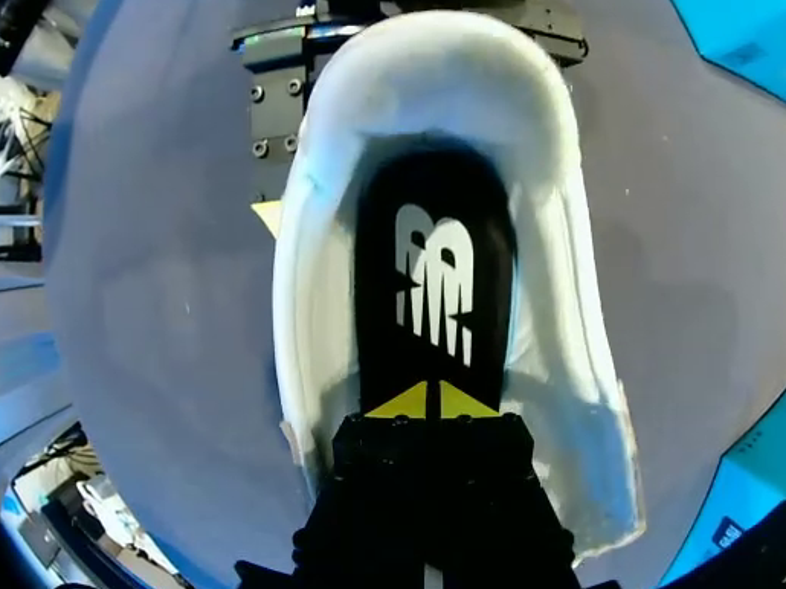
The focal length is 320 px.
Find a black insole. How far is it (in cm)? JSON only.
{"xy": [435, 237], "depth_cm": 11.2}
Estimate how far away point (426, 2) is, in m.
0.079
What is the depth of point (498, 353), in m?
0.114
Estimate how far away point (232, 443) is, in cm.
14.9
